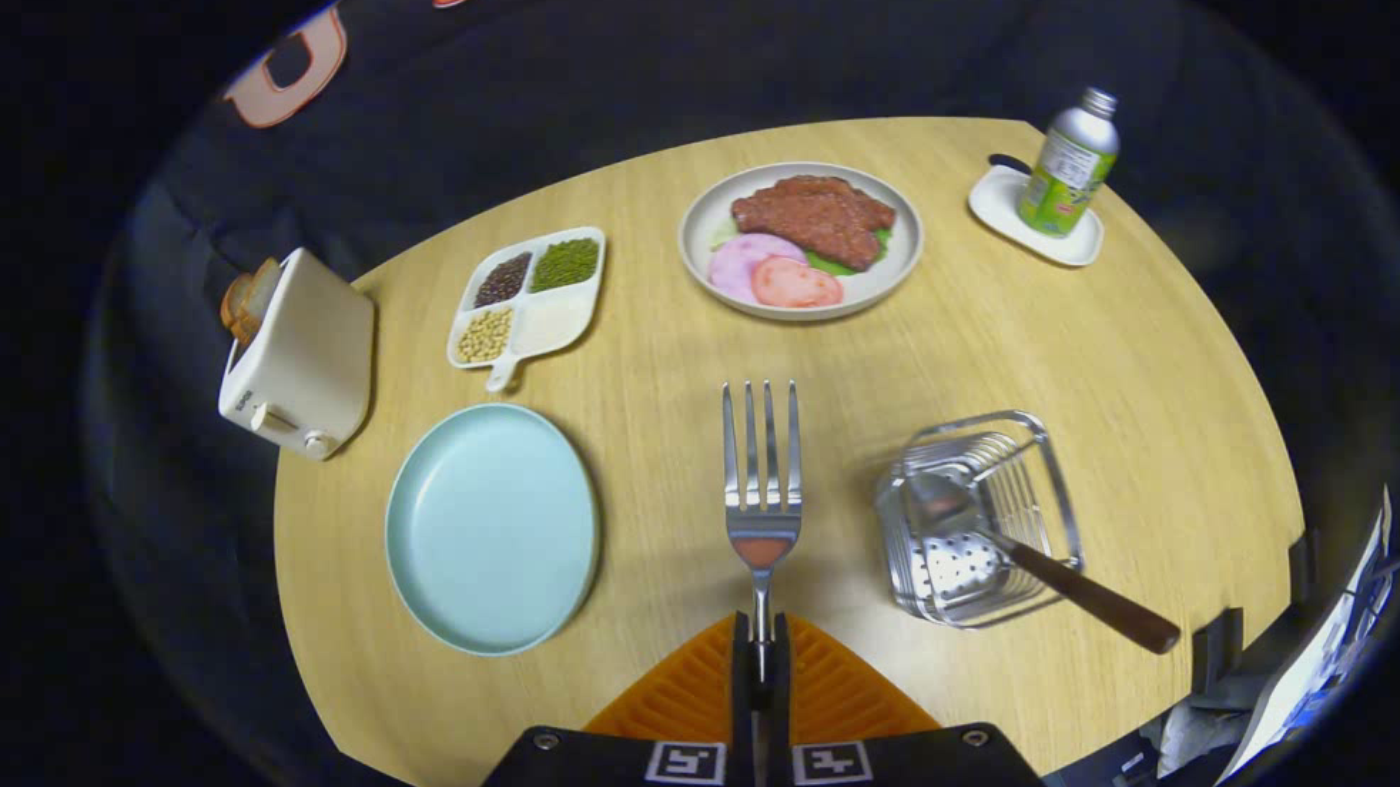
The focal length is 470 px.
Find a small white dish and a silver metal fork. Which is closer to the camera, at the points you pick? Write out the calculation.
Small white dish: pixel (1071, 250), depth ≈ 35.2 cm
Silver metal fork: pixel (767, 549), depth ≈ 14.9 cm
Comparison: 14.9 < 35.2
Closer to the camera: silver metal fork
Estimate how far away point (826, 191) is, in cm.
35.8
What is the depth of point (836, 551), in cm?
27.9
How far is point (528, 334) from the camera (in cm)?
36.7
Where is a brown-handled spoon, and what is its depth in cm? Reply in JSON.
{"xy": [944, 513], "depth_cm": 26.1}
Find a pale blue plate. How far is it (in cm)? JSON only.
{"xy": [488, 516], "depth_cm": 30.8}
